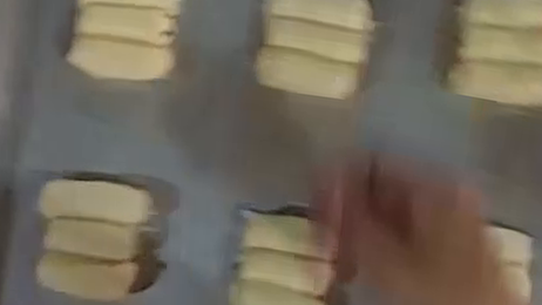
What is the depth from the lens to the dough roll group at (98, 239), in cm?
60.8
